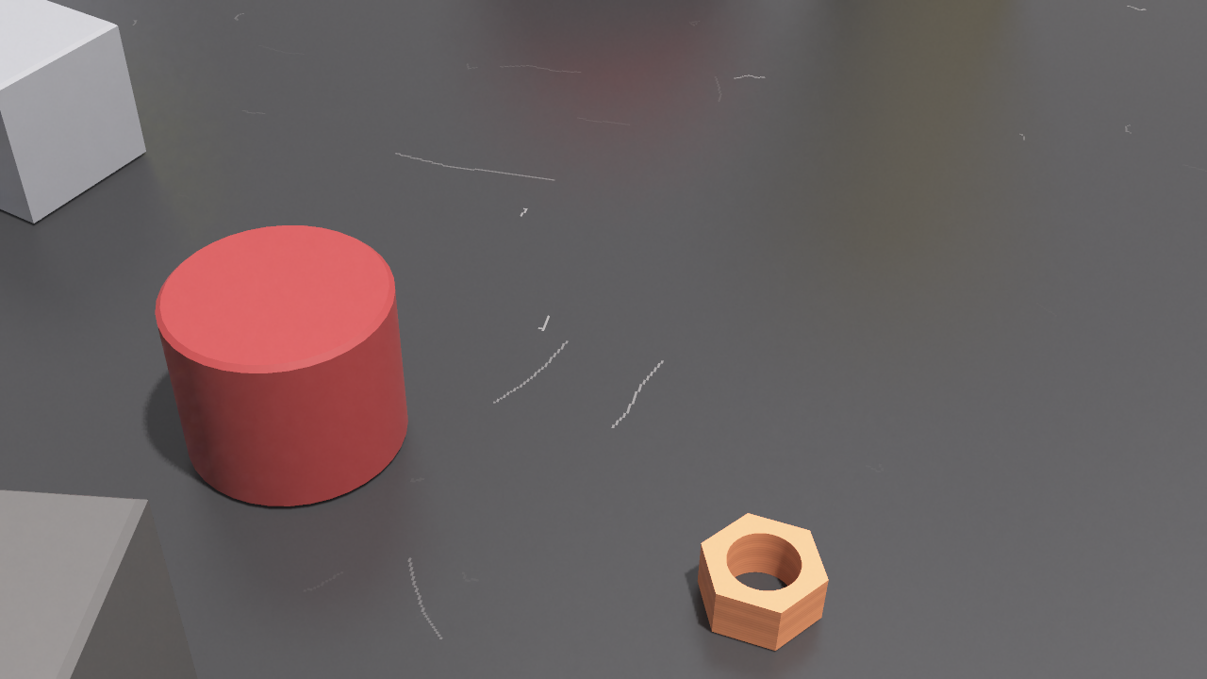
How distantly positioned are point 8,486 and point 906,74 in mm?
208

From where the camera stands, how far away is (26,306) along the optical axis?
251mm

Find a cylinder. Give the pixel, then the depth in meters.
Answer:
[285,363], 0.197 meters

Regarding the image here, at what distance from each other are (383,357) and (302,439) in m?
0.02

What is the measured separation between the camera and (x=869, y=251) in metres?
0.27

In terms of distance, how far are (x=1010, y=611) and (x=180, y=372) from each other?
124mm

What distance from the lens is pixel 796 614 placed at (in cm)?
19.4

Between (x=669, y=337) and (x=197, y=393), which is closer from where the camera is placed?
(x=197, y=393)

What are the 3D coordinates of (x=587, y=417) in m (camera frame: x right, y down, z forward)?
(-0.003, 0.013, 0.232)

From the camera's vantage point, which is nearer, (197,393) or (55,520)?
(55,520)

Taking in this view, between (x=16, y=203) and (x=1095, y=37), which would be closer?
(x=16, y=203)

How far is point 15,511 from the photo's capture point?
0.441 feet

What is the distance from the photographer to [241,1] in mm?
341

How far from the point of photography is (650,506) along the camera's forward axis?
0.22m

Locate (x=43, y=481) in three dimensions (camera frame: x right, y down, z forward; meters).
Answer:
(-0.087, 0.022, 0.218)

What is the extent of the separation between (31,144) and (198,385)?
0.289ft

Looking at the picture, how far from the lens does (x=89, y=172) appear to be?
27.7 cm

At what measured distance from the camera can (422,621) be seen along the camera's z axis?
0.20 meters
